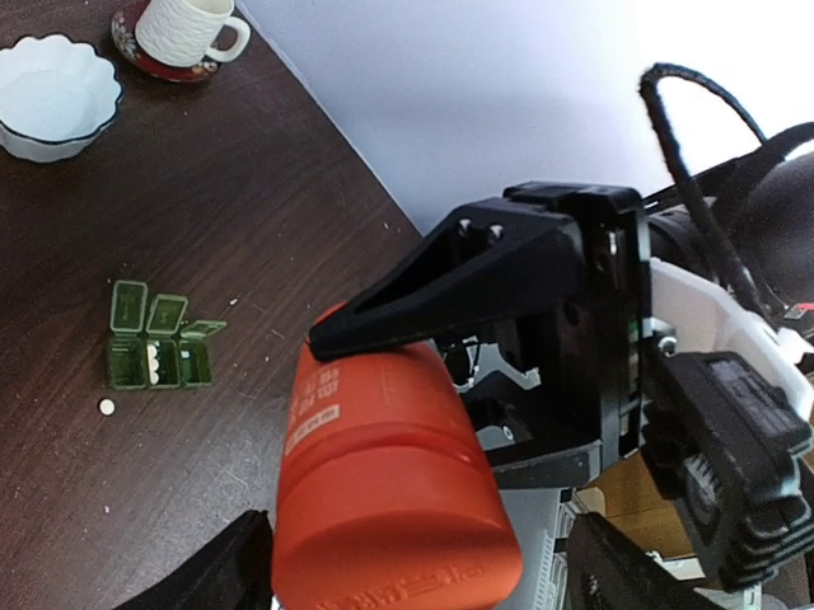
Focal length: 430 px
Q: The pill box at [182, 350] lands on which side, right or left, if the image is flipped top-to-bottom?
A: left
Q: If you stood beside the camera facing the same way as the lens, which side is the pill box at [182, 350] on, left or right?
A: left
